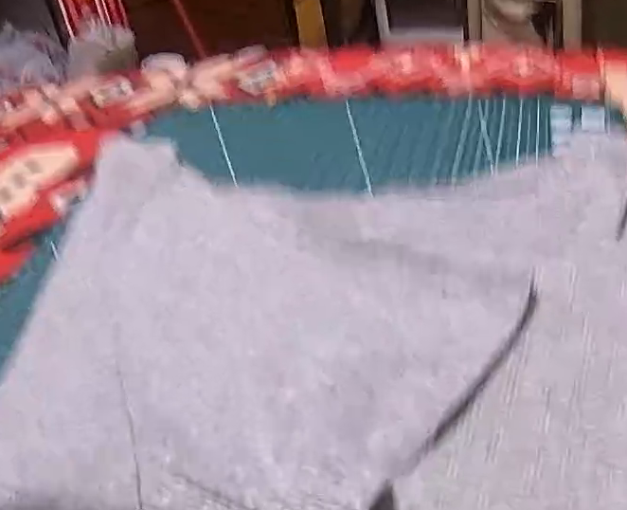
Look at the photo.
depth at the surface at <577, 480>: 18 cm
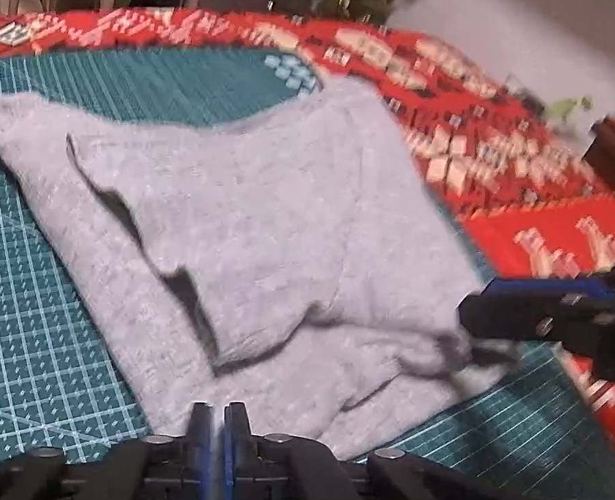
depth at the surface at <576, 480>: 22 cm
